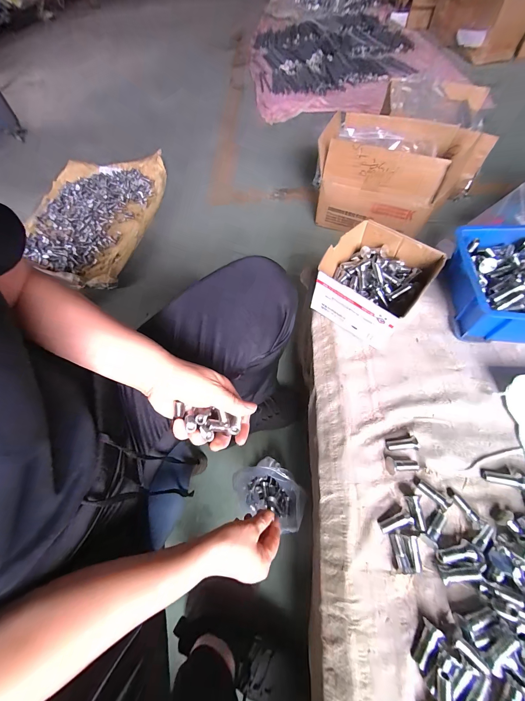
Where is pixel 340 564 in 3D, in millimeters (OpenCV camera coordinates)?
(85, 232, 293)

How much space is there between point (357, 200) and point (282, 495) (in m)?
0.90

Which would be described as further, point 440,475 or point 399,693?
point 440,475

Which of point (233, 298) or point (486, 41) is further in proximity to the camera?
point (486, 41)

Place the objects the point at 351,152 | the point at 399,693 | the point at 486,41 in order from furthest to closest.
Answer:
the point at 486,41
the point at 351,152
the point at 399,693

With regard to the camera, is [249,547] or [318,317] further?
[318,317]

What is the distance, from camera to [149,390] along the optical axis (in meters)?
0.29

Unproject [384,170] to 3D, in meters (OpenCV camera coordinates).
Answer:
(0.359, -0.529, 0.795)

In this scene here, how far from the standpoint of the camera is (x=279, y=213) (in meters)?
1.26

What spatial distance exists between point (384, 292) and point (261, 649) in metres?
0.58

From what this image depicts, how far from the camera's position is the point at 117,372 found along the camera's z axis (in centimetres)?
29.1

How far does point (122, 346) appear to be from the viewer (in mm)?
284

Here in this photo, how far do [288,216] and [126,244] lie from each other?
70.3 cm

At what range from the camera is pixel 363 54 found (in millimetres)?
1938

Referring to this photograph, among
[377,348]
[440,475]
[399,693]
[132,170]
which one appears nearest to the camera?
[399,693]

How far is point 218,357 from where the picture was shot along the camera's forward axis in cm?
36.1

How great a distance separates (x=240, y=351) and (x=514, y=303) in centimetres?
36.5

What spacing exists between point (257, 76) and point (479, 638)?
2.70 metres

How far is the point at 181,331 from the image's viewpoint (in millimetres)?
364

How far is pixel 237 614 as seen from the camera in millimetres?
456

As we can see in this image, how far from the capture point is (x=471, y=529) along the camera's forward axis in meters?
0.30

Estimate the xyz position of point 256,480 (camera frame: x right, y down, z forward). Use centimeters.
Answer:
(-1.2, 27.5, 57.3)

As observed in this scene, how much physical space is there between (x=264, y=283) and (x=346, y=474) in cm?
26.2
